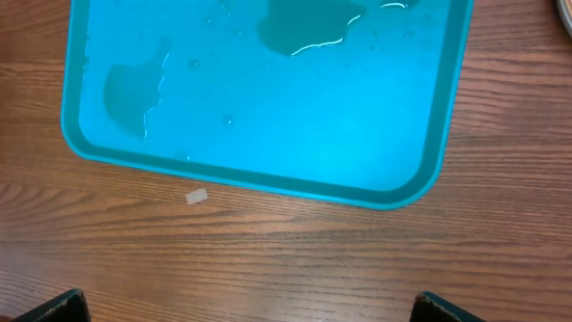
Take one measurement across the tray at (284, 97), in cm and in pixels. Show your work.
Real size ~ 41.1 cm
Edge pixels: (63, 104), (453, 104)
Apparent size = 453 - 63 = 390 px
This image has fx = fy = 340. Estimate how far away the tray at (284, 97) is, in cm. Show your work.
Distance = focal length * real size / apparent size = 340 * 41.1 / 390 = 35.8 cm
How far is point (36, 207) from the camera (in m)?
0.44
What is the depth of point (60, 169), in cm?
42.6
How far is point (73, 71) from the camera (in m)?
0.40
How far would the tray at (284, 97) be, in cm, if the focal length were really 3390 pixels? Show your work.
Distance = focal length * real size / apparent size = 3390 * 41.1 / 390 = 357.3 cm
